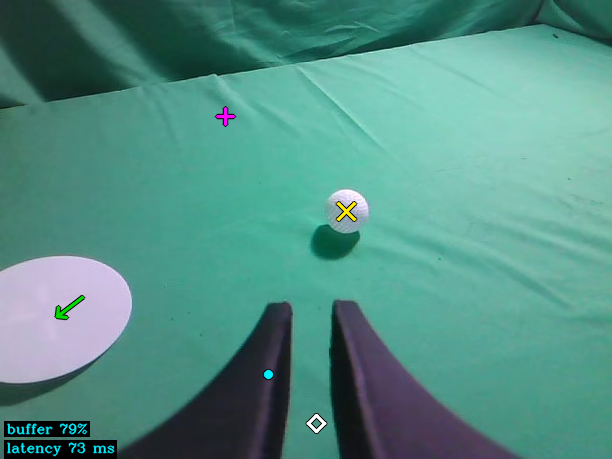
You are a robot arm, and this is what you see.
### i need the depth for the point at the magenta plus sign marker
roughly 61.2 centimeters

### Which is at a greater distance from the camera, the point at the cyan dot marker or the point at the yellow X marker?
the point at the yellow X marker

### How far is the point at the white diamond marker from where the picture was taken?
roughly 29.6 centimeters

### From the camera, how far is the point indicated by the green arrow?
roughly 34.8 centimeters

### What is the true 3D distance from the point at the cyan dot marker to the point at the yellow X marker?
roughly 33.1 centimeters

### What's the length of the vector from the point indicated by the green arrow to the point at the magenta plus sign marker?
roughly 34.1 centimeters

